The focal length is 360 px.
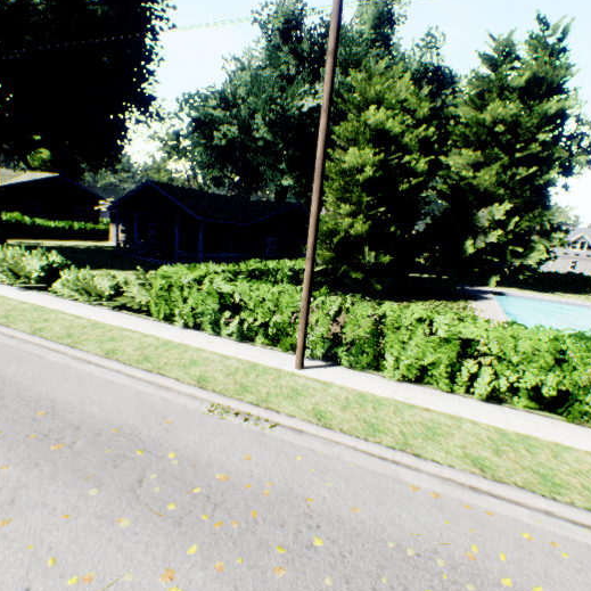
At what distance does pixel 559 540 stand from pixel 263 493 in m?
3.69

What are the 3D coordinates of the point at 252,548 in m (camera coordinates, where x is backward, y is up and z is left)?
(-3.83, -2.71, 0.46)

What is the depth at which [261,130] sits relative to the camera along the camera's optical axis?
37122mm

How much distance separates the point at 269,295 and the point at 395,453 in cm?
554

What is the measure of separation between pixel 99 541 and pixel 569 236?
73.0 meters

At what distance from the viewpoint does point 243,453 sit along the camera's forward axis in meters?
5.46

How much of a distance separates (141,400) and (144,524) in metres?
3.09

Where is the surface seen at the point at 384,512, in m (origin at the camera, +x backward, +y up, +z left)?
(-4.50, -2.76, -1.13)

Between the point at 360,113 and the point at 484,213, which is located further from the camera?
the point at 484,213

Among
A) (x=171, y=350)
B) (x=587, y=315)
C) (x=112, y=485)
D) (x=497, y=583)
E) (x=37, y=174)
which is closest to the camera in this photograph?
(x=497, y=583)

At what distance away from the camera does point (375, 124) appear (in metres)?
19.3

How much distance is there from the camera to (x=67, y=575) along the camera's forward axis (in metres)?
3.37

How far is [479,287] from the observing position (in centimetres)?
3410

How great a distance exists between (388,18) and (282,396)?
38.8 m

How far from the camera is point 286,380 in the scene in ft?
26.3

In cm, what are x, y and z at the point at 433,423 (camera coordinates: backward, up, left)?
(-672, -241, -260)

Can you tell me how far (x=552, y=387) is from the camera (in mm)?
7237

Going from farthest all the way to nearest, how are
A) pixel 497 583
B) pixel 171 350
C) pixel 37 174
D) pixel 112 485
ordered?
pixel 37 174, pixel 171 350, pixel 112 485, pixel 497 583

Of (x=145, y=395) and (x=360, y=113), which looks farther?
(x=360, y=113)

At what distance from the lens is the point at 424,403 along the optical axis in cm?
753

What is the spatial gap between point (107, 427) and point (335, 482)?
12.1 ft

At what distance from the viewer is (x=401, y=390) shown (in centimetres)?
814

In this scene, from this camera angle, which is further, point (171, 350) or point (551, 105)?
point (551, 105)
